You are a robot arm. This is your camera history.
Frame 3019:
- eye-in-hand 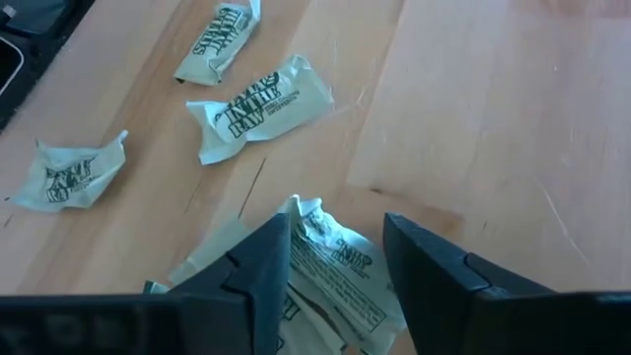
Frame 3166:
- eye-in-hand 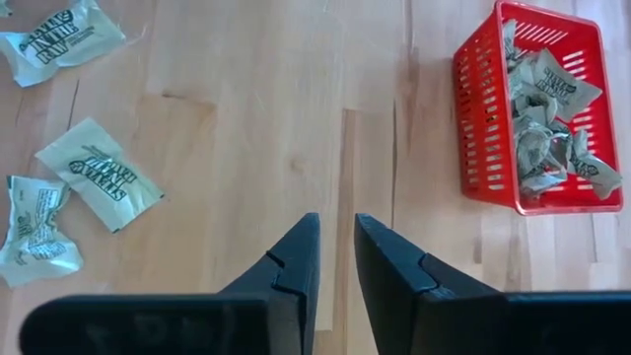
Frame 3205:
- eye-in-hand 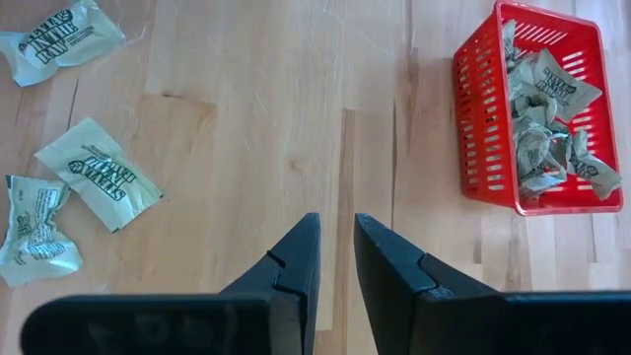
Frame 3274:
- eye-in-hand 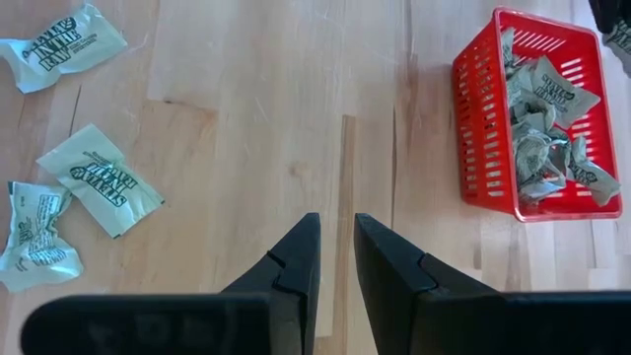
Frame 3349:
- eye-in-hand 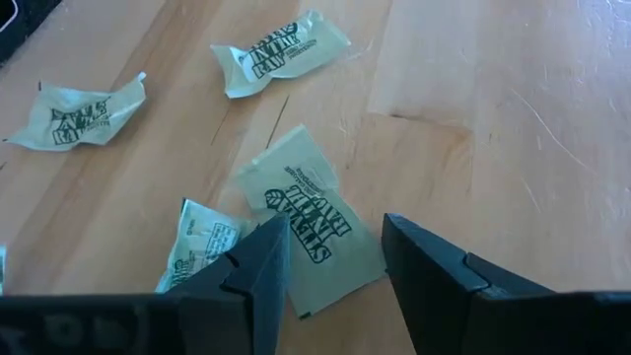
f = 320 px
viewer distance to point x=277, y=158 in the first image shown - 130 mm
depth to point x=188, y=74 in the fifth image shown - 151 mm
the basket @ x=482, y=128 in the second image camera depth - 238 mm
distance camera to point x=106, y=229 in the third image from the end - 178 mm
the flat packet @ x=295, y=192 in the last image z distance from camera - 114 mm
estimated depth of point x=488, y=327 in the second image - 38 mm
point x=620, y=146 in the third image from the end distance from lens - 342 mm
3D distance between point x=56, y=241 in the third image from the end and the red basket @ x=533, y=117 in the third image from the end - 328 mm
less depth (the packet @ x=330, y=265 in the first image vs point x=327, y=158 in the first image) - The packet @ x=330, y=265 in the first image
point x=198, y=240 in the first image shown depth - 124 mm
